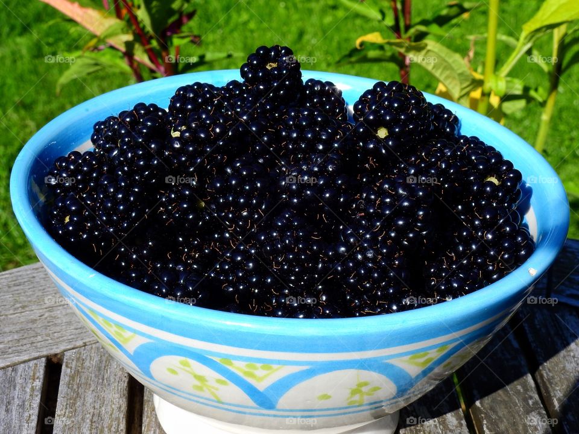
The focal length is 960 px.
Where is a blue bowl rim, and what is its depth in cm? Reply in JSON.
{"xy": [263, 322], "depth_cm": 26.9}
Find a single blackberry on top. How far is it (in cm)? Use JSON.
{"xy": [393, 116], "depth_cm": 33.3}
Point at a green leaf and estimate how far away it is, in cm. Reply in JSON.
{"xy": [439, 64], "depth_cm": 46.2}
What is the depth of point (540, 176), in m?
0.338
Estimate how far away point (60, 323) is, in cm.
37.3
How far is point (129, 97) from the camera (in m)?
0.373
